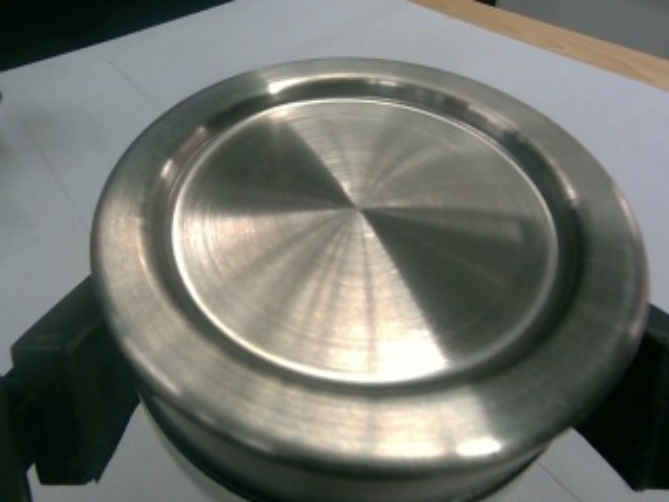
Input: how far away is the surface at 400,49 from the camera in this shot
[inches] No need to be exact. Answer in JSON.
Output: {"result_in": 16}
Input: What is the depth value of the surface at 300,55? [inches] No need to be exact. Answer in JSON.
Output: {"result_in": 16}
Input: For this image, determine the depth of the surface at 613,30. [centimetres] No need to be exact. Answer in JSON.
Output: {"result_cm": 173}
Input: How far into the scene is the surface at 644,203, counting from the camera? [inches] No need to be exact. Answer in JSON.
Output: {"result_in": 11}
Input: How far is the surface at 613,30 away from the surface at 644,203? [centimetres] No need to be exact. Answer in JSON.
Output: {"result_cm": 184}
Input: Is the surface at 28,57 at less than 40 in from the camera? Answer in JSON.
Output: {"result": true}
